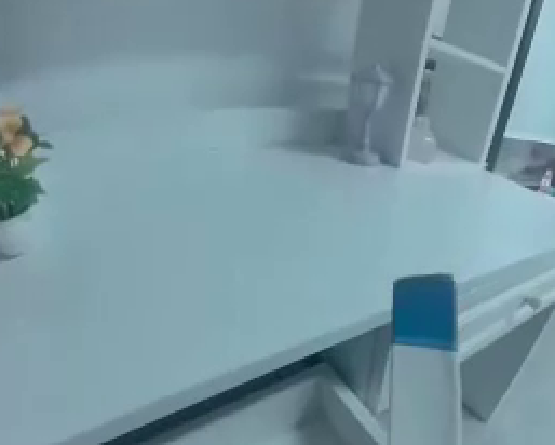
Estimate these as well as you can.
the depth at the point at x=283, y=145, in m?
It's 0.760 m away.
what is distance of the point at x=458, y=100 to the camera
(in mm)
About 779 mm.
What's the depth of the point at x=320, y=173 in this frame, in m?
Roughly 0.582 m from the viewpoint.
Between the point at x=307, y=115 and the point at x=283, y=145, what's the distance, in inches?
It comes to 3.8 in.
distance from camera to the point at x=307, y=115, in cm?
That's 78.7 cm.
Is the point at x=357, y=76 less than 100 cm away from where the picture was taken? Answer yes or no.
yes
